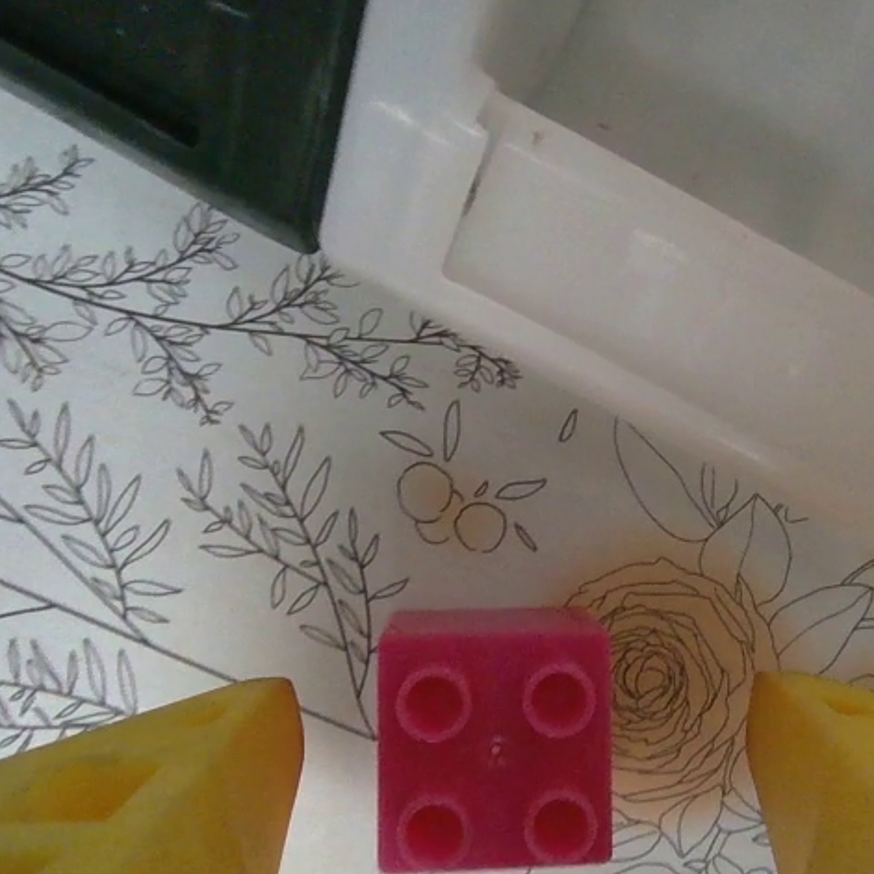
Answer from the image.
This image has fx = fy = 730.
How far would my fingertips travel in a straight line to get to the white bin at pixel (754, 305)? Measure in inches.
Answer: Around 2.3 in, I'd say.
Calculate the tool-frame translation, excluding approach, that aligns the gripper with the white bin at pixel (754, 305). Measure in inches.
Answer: Move the gripper 1.0 in to the right and 2.0 in up.
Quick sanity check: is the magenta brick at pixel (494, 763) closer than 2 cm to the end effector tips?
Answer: yes
